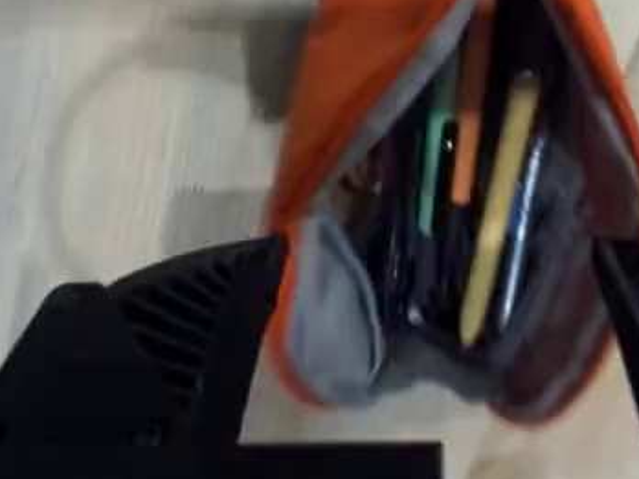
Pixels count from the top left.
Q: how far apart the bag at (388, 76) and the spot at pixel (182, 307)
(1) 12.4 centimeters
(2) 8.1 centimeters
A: (2)
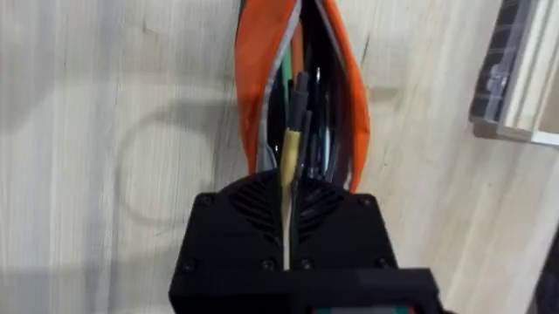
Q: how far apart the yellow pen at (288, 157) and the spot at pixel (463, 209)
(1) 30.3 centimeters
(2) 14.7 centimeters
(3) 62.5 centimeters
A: (1)
